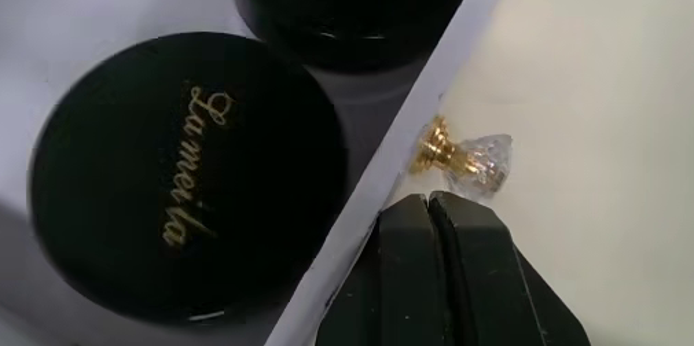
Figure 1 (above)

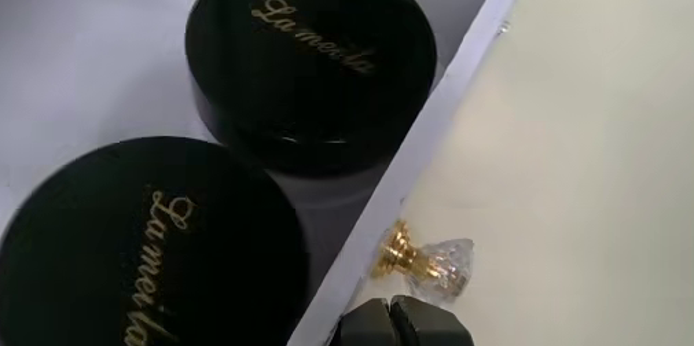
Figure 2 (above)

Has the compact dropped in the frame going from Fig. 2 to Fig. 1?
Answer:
no
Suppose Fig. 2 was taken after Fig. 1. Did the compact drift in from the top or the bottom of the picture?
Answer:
the top
